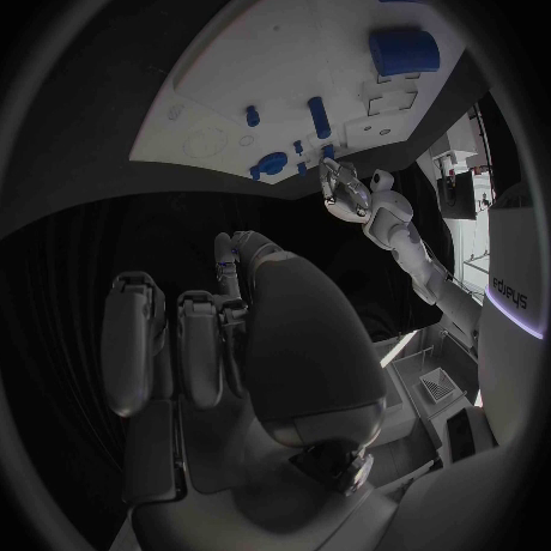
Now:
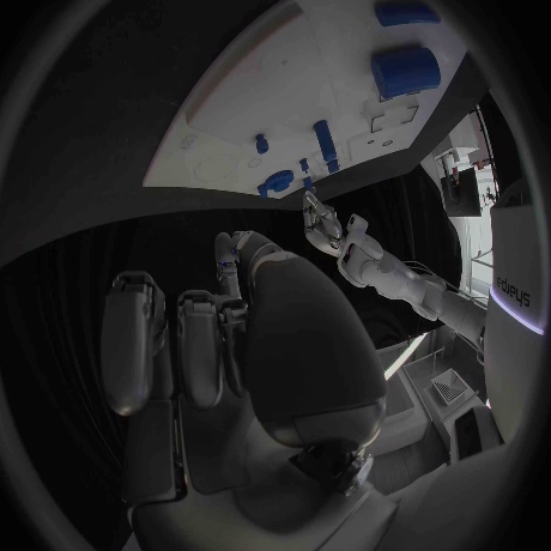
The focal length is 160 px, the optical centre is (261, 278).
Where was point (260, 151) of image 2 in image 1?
[251, 124]
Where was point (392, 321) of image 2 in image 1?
[382, 317]
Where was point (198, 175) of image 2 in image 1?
[187, 150]
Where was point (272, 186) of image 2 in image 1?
[265, 168]
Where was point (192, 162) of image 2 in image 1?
[180, 135]
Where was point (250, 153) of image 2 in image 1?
[242, 129]
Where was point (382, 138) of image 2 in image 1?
[379, 125]
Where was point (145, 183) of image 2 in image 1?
[132, 157]
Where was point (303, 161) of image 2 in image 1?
[297, 143]
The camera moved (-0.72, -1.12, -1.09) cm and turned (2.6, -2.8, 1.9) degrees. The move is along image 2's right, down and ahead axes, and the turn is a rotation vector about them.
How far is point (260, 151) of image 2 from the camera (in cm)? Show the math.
Match in image 1: (251, 124)
Lens distortion: too large to triangulate
Estimated depth ≈ 15.1 cm
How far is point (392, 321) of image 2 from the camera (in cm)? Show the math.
Match in image 1: (382, 317)
Lens distortion: too large to triangulate
Estimated depth ≈ 102.0 cm
